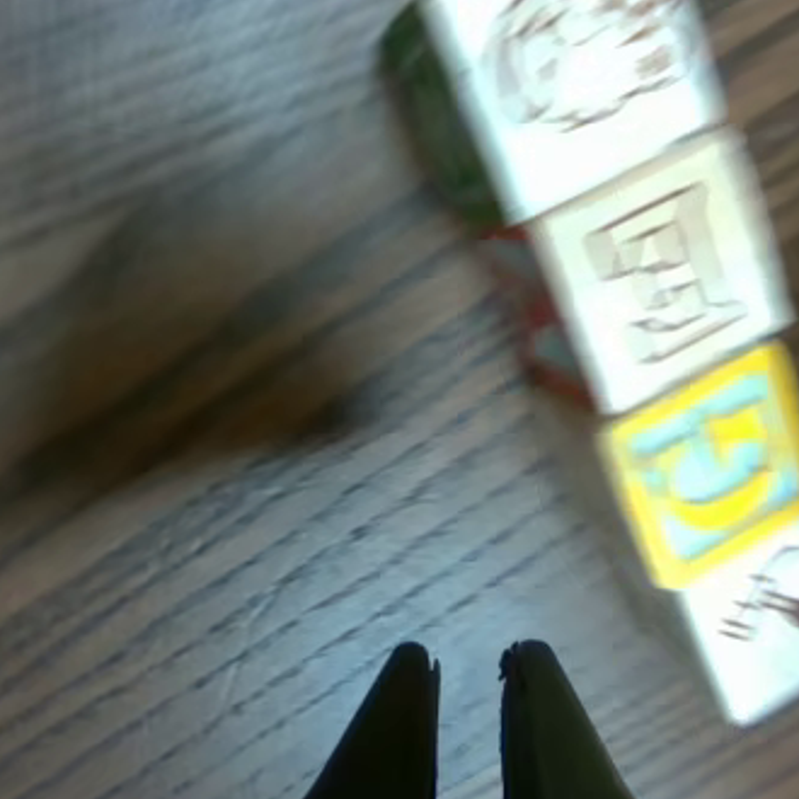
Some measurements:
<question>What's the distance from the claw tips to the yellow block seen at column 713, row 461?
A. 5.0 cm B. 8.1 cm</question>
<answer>A. 5.0 cm</answer>
